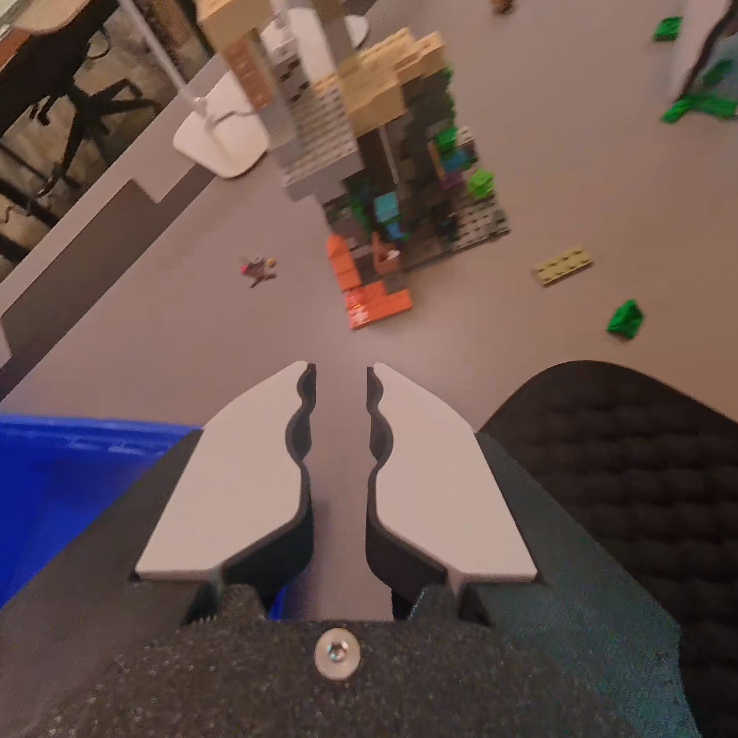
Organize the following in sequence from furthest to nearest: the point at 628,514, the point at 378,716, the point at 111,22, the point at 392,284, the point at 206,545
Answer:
the point at 111,22 > the point at 392,284 > the point at 628,514 > the point at 206,545 > the point at 378,716

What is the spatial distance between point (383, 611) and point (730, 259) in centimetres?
28.4

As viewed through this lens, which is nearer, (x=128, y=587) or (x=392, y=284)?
(x=128, y=587)

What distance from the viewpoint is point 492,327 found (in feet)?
0.86

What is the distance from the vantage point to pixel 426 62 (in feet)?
0.83

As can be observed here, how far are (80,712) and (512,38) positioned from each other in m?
0.48

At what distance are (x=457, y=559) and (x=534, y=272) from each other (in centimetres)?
24.3

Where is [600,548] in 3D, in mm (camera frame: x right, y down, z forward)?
(41, 33, 68)

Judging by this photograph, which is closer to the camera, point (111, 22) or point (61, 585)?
point (61, 585)

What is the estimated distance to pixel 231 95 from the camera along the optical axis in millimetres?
466

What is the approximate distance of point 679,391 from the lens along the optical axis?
20.0 cm

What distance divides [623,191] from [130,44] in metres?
3.31

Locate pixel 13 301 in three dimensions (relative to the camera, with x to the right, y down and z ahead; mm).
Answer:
(-471, -86, 472)

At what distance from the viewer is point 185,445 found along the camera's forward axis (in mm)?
84

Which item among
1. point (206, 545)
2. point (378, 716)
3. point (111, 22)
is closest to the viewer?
point (378, 716)

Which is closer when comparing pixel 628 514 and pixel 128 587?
pixel 128 587

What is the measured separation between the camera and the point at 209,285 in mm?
366

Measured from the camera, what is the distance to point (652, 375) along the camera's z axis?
0.22 meters

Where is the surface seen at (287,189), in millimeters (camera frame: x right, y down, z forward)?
(-50, -107, 233)

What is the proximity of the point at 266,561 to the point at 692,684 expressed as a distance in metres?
0.20

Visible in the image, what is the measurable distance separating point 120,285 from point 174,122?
0.800 ft

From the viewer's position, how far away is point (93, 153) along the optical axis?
2.06 meters

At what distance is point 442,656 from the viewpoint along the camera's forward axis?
1.85 inches
